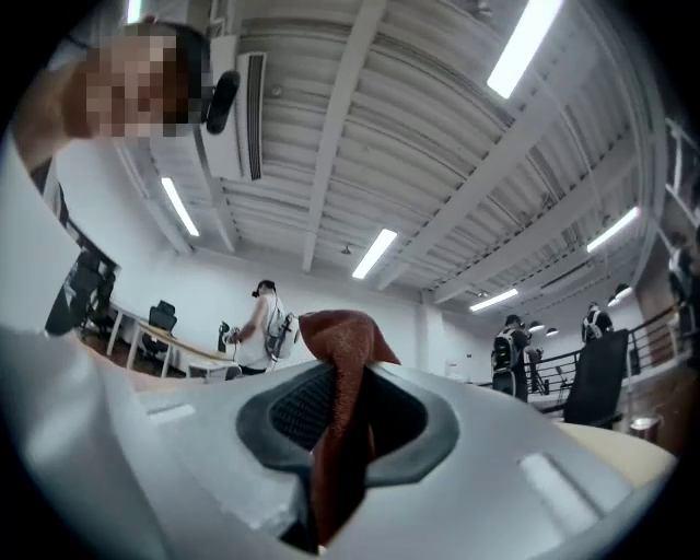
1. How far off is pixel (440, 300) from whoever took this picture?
4013 millimeters
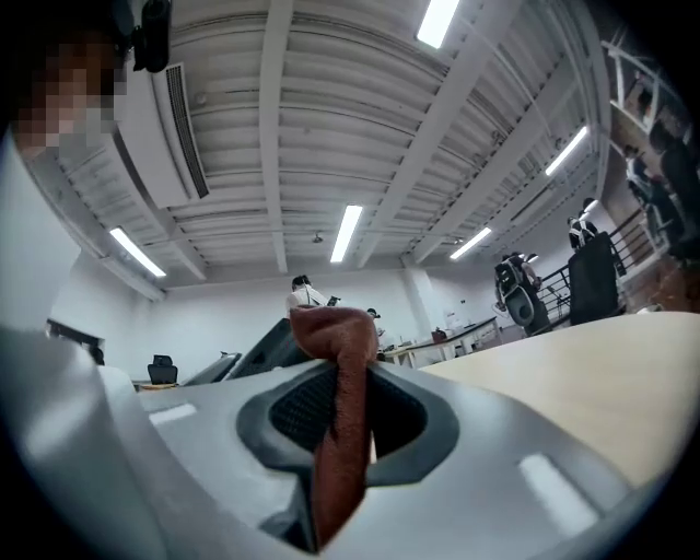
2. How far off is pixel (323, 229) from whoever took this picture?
2970 millimeters
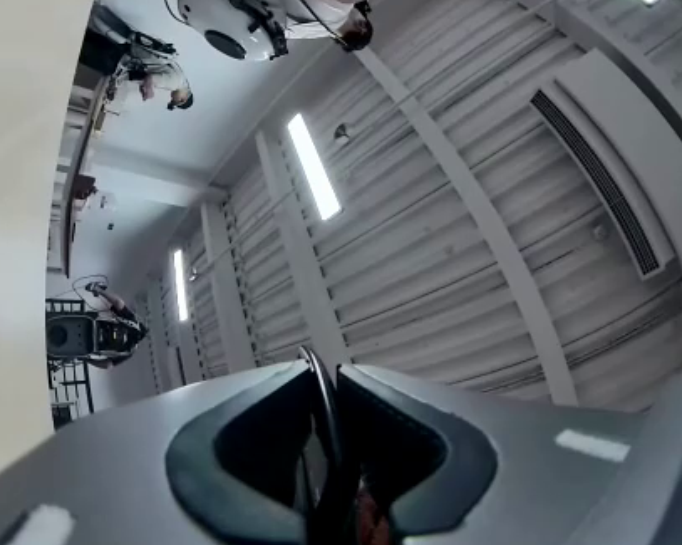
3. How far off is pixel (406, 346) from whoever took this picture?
2279 millimeters
